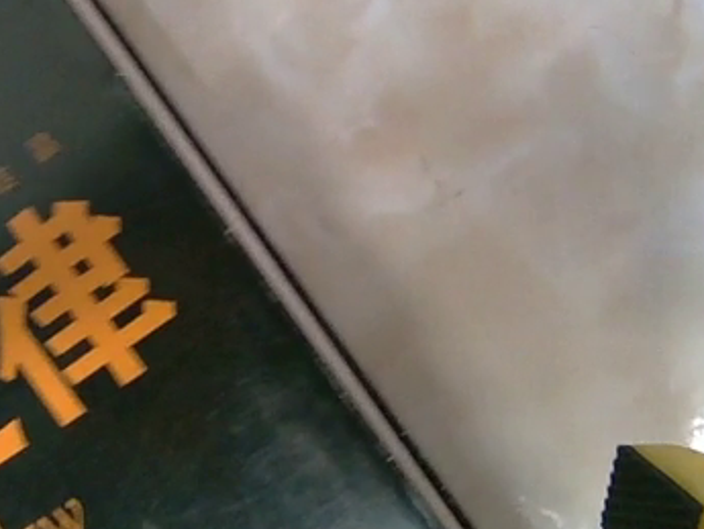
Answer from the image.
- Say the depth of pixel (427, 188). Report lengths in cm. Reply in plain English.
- Pixel (427, 188) sits about 11.8 cm away.
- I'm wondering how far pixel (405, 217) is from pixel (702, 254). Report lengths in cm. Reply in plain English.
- They're about 4.1 cm apart.
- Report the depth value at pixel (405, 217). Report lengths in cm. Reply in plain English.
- About 11.9 cm.
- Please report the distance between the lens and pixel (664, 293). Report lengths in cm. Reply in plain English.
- Depth: 11.8 cm.
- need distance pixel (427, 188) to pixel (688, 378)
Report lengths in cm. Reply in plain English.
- Somewhere around 4.5 cm.
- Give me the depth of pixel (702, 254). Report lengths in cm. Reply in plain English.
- 11.6 cm from the camera.
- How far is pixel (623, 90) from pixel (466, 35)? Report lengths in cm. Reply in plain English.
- Around 2.3 cm, point to point.
